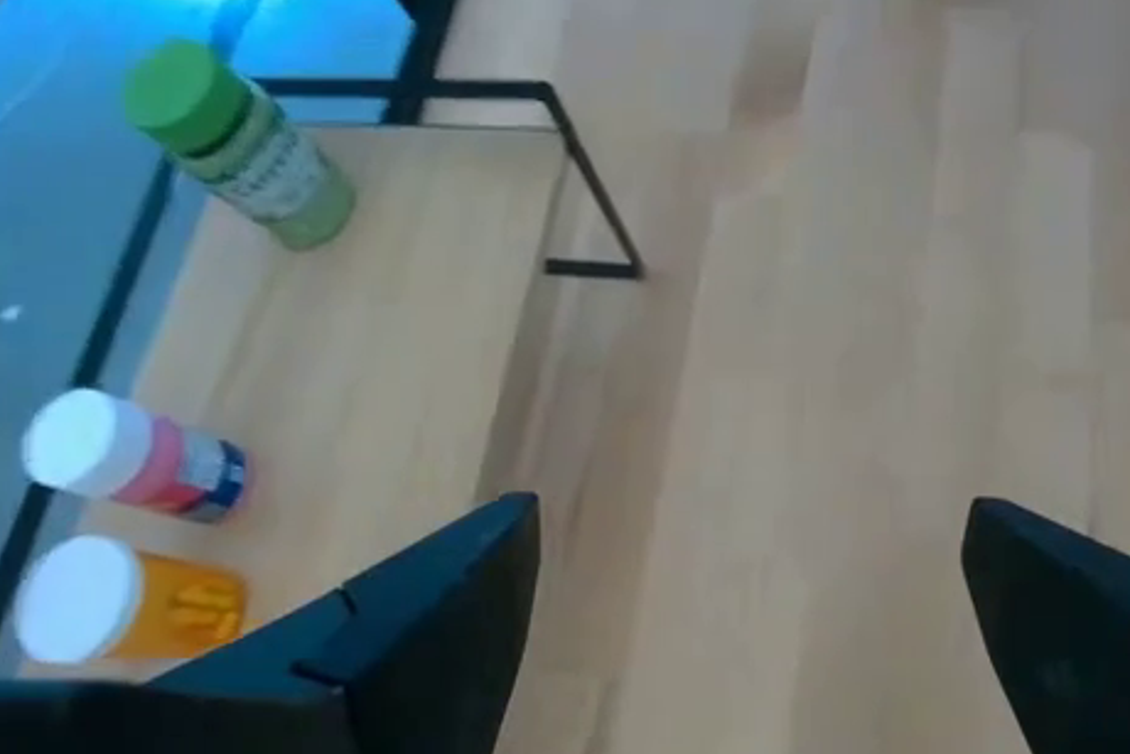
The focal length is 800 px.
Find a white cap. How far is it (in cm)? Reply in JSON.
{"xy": [77, 602], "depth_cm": 28.1}
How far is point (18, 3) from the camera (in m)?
1.941
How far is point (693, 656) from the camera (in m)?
0.440
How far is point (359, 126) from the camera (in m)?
0.415
